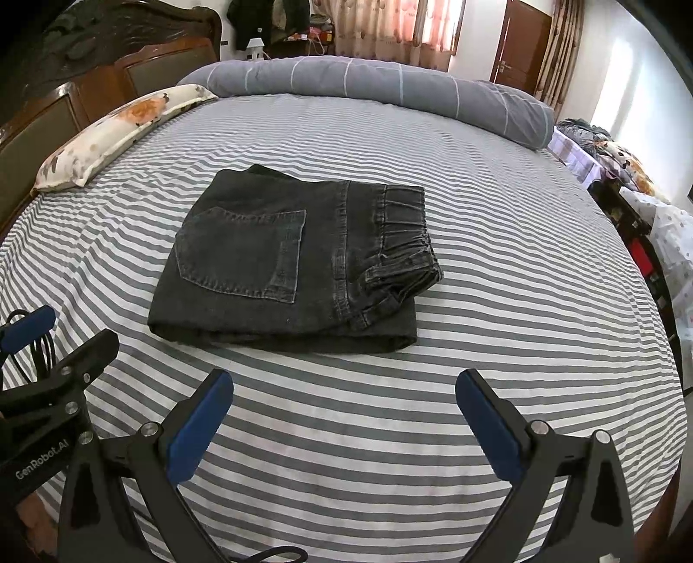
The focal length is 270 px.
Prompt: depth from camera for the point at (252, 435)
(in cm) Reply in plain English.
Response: The camera sees the point at (252, 435) at a depth of 17 centimeters.

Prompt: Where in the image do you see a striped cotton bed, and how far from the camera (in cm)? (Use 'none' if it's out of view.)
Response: (498, 268), 29 centimeters

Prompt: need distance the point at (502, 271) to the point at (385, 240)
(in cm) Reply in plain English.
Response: The Euclidean distance from the point at (502, 271) to the point at (385, 240) measures 16 centimeters.

